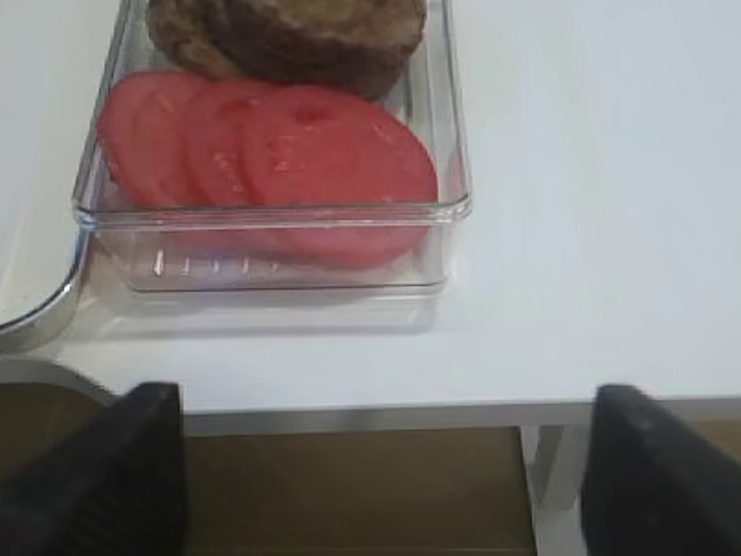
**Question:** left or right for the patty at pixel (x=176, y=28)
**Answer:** left

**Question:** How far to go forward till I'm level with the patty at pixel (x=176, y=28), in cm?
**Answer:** 27.4 centimeters

